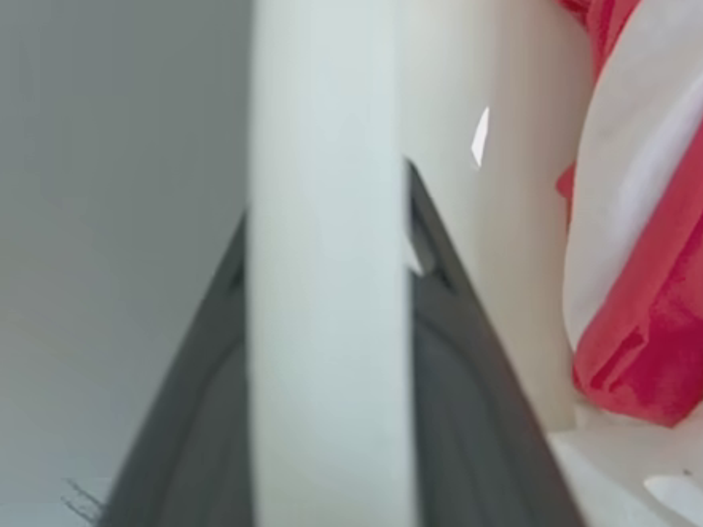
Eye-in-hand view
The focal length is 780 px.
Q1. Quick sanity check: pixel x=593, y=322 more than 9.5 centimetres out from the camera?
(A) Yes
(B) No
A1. A

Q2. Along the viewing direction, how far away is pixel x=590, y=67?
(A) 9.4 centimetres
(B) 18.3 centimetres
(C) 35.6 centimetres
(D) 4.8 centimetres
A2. B

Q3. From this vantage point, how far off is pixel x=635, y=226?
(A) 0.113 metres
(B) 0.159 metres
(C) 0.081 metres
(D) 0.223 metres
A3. B

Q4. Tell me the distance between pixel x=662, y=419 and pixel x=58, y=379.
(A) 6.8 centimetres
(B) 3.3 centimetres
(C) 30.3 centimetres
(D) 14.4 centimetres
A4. D

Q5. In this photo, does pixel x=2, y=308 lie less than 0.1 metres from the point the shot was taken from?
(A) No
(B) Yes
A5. A

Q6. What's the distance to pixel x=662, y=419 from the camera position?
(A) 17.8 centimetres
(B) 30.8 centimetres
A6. A

